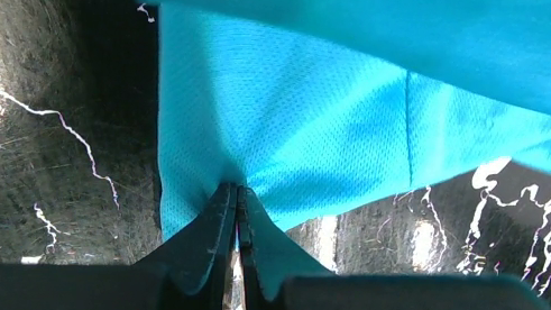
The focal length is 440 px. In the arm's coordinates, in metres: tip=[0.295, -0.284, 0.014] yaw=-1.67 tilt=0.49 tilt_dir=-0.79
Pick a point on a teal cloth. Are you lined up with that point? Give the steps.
Teal cloth: at (378, 32)
Going straight down, the gripper lands at: (229, 190)
Offset right in the image ~ 0.045 m
Offset up in the image ~ 0.055 m
Image right, in the arm's axes = (cos(yaw), sin(yaw)) = (cos(-1.67), sin(-1.67)) = (-0.099, -0.995)
Image up, in the arm's axes = (-sin(yaw), cos(yaw)) = (0.995, -0.099)
Move = offset right * image right + offset up * image up = 0.045 * (-0.099, -0.995) + 0.055 * (0.995, -0.099) = (0.050, -0.050) m
Goal = tip + move = (0.295, -0.284) + (0.050, -0.050) = (0.345, -0.334) m
Distance to move = sqrt(0.050**2 + (-0.050)**2) = 0.071 m
Lined up (within 0.02 m)? 0.071 >= 0.02, so no
